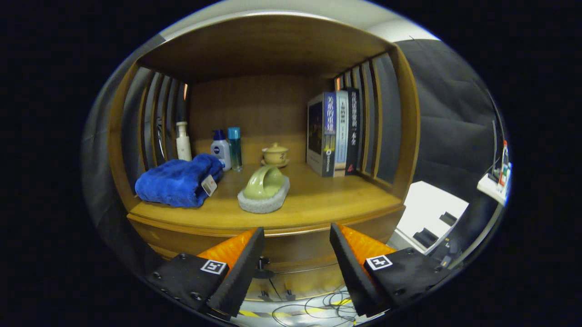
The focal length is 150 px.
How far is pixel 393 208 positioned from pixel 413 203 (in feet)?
1.237

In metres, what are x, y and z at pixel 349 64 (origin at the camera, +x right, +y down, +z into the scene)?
(0.159, -0.351, 0.304)

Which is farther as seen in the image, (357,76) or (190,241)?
(357,76)

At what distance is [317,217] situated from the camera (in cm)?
20.6

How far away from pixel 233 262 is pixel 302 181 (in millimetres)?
286

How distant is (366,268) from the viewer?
61mm

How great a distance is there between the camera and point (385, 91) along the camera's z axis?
2.870ft

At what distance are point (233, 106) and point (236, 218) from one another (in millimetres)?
427

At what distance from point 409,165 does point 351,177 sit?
0.586ft

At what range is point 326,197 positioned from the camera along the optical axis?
0.878 ft

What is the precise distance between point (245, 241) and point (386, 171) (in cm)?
124.4

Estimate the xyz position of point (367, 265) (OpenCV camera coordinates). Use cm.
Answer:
(4.2, 6.4, 6.1)

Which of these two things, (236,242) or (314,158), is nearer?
(236,242)

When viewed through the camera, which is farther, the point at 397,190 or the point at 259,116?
the point at 259,116

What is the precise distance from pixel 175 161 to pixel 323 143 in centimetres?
38.4

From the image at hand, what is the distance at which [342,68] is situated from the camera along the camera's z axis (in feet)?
1.119

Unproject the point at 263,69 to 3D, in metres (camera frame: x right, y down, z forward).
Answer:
(-0.101, -0.372, 0.369)

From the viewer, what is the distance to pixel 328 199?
0.262 m

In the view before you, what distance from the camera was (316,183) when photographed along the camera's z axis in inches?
13.40

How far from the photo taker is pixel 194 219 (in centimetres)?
18.0

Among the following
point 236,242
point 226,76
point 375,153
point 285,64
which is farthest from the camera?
point 226,76

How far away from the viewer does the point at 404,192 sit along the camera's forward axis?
0.219m

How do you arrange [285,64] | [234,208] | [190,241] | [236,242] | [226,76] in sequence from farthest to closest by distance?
[226,76] → [285,64] → [234,208] → [190,241] → [236,242]
